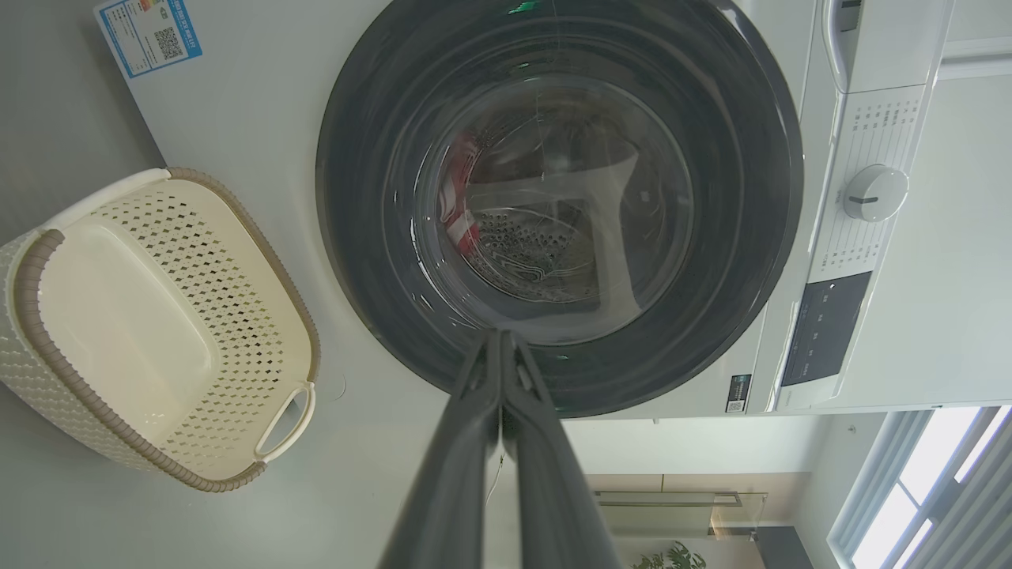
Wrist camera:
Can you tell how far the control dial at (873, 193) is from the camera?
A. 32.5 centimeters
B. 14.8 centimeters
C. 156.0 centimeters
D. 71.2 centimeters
A. 32.5 centimeters
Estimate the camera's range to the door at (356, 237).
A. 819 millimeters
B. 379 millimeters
B. 379 millimeters
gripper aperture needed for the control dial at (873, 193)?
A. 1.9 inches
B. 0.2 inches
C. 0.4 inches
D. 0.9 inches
A. 1.9 inches
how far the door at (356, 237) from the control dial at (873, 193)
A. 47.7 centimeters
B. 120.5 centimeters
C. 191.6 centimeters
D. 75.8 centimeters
A. 47.7 centimeters
